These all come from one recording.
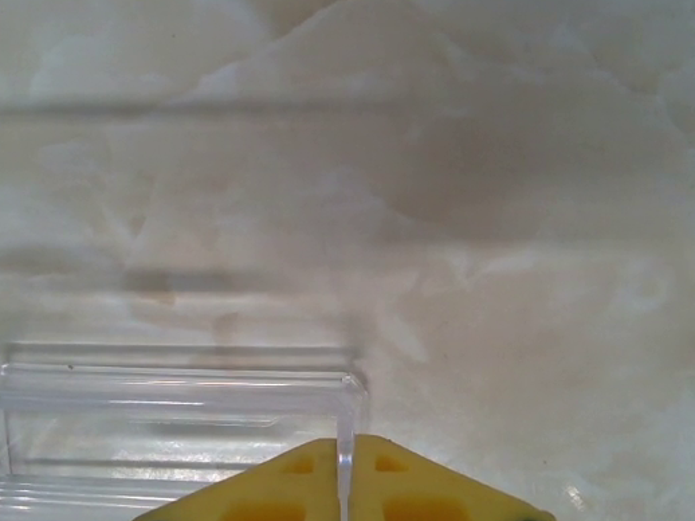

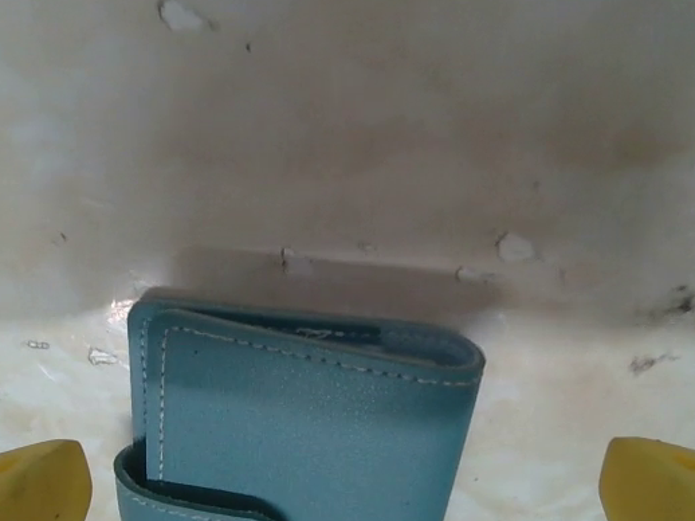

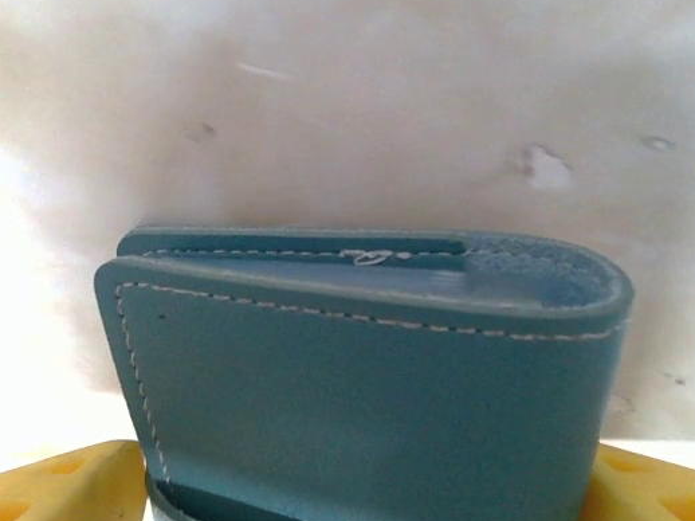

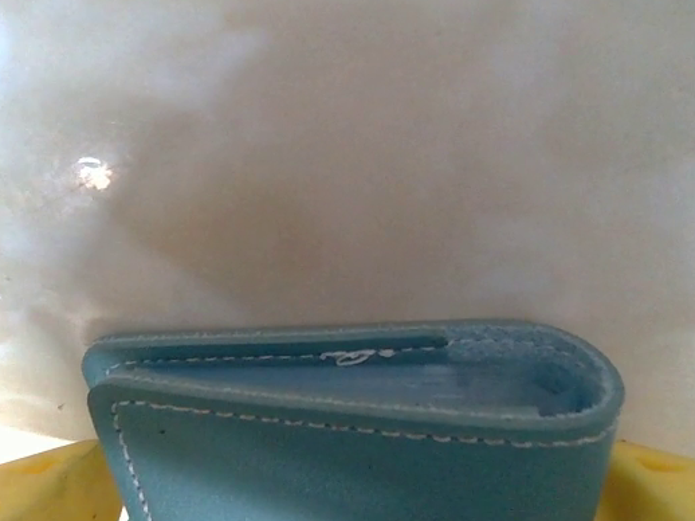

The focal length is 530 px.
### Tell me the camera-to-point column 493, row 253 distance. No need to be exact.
7 cm

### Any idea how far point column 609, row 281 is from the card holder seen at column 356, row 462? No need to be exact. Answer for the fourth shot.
4 cm

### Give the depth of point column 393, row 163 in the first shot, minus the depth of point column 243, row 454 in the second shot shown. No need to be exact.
2 cm

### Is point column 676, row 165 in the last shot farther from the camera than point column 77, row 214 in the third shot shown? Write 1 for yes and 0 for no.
0

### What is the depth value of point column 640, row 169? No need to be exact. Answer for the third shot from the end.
11 cm

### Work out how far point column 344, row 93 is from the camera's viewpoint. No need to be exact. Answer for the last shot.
6 cm

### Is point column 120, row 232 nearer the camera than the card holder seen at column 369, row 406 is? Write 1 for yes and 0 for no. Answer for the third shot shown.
0

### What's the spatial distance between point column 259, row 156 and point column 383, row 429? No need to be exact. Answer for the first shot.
8 cm

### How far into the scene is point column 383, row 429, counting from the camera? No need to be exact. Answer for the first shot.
15 cm

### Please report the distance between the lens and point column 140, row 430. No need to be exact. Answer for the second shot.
12 cm

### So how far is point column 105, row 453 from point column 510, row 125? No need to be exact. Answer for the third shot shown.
8 cm

